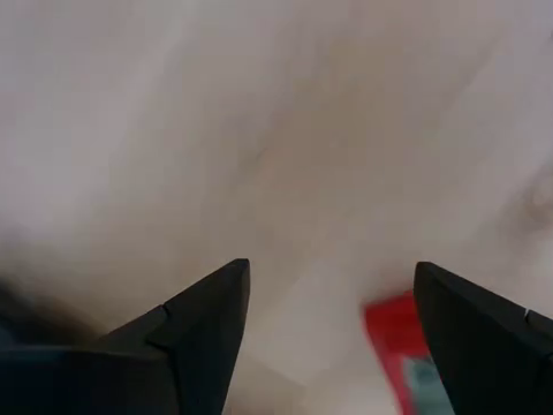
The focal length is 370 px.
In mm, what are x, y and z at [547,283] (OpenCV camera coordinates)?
(124, 35, 162)

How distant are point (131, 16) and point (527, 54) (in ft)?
0.47

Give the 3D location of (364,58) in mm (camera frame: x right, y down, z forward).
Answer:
(32, -54, 135)

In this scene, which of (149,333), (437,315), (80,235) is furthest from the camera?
(80,235)

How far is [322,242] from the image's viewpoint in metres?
0.16

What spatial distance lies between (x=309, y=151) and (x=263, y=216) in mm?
34

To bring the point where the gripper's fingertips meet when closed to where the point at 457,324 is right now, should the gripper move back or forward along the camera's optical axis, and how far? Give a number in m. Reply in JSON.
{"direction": "back", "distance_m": 0.030}

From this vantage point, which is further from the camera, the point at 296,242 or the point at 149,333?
the point at 296,242

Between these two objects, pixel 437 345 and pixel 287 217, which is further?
pixel 287 217

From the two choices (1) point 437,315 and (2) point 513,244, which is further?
(2) point 513,244

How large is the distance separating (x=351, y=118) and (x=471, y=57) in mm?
48

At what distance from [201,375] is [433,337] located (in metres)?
0.06

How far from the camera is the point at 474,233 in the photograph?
0.16 metres

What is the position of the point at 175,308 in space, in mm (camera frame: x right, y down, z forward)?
(-20, 20, 74)

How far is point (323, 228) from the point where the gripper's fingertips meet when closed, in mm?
54

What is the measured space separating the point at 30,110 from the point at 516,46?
0.610ft

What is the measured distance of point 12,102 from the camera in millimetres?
152

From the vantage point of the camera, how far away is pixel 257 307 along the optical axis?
0.18 m

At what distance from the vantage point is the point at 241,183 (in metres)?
0.16

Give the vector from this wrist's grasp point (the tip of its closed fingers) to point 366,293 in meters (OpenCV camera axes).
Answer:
(0.026, 0.020, 0.063)

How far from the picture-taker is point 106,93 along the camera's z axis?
5.80 inches

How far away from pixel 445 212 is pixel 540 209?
0.131 ft

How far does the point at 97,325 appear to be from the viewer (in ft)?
0.63

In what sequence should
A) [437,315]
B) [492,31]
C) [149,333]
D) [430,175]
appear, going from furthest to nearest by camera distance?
[430,175], [492,31], [437,315], [149,333]

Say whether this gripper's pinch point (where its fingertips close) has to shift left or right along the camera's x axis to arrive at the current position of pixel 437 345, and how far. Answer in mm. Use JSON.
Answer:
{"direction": "right", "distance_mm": 24}

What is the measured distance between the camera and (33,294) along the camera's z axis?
18.7cm

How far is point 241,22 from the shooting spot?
13.4 centimetres
